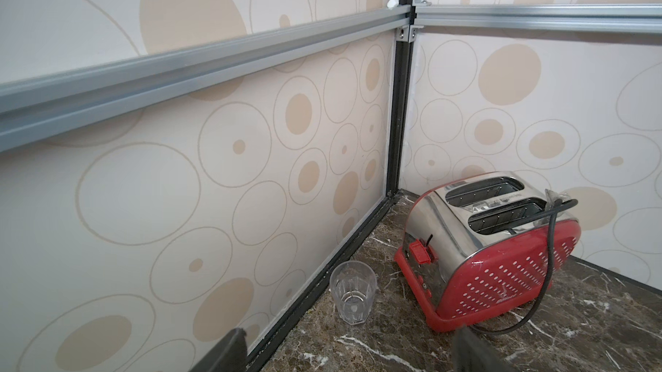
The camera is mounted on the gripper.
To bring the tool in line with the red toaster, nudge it right.
